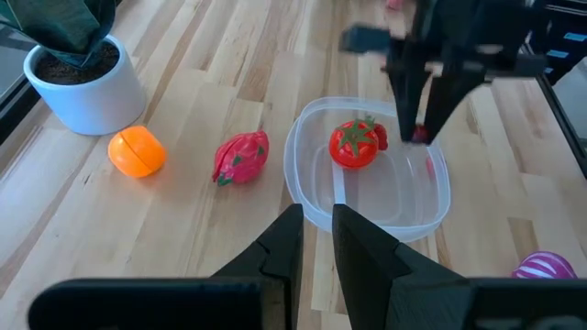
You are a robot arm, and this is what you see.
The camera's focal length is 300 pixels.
<question>From the camera's view, would pushing the orange ball on its left side make it slide toward the pink-red dragon fruit at (240, 158)?</question>
<answer>Yes</answer>
<question>Which way does the orange ball slide in the picture if it's pulled away from the pink-red dragon fruit at (240, 158), right or left?</question>
<answer>Left</answer>
